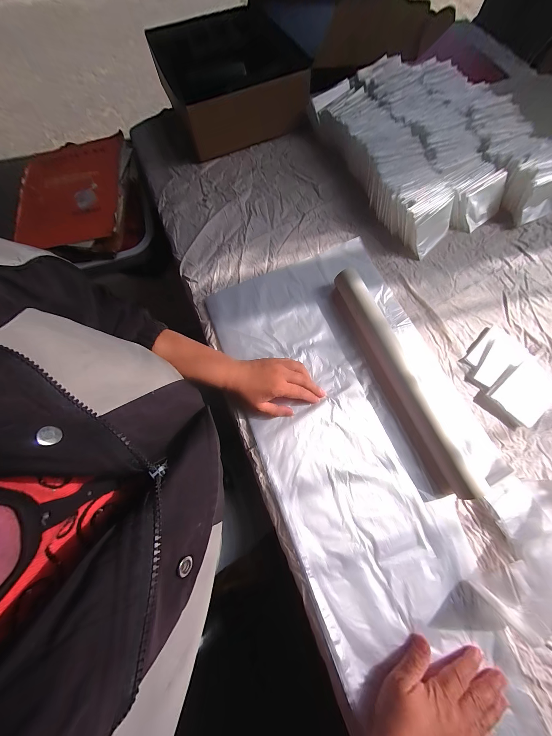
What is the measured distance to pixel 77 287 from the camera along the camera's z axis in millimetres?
236

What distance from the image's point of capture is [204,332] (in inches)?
16.75

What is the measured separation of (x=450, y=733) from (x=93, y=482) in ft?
1.377

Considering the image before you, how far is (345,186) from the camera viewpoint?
477mm

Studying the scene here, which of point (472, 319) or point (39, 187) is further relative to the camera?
point (39, 187)

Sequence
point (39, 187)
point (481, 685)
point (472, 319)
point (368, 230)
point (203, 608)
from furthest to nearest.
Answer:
point (39, 187)
point (368, 230)
point (472, 319)
point (481, 685)
point (203, 608)

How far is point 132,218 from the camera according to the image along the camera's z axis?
0.604 metres

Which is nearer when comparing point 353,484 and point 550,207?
point 353,484

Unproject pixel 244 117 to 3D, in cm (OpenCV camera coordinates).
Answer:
(-8.8, -69.3, 67.4)

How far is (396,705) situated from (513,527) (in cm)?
23.7

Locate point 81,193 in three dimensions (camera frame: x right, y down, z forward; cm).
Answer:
(-43.5, -39.0, 54.5)

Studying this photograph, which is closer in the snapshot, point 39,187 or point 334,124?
point 334,124

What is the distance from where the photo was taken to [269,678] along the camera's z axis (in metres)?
0.344

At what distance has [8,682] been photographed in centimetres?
9.3

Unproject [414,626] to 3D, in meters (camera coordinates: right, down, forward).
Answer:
(0.166, 0.310, 0.292)

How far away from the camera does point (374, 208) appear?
467mm

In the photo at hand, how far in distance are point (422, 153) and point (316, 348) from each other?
1.304ft

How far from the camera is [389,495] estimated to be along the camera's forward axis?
1.104ft

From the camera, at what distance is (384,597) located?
0.304m

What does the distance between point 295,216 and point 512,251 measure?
406mm

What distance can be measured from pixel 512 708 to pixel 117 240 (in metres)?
0.923

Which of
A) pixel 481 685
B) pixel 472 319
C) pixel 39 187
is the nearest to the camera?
pixel 481 685

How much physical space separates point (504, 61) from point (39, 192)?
1204 mm
